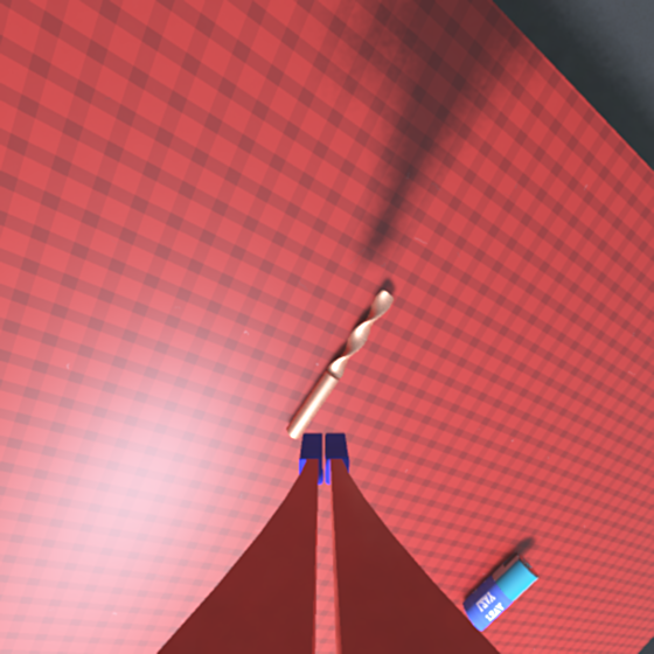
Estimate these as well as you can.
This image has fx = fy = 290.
Depth-wise, along the approach, the battery at [499, 590] lies in front of the fingers by 4.8 in.
Measured left/right from the fingertips, the drill bit at [338, 368] sits 0.3 in right.
The planar move that aligns the end effector with the battery at [499, 590] is 6.0 in right and 8.0 in down.
From the current fingertip position, point [570, 173] is reached by moving 5.8 in right, 4.9 in up and 3.1 in forward.
From the hand camera's perspective, the drill bit at [338, 368] is offset from the gripper centerline by 0.4 in up.
Relative to the end effector, point [494, 440] falls on the right.
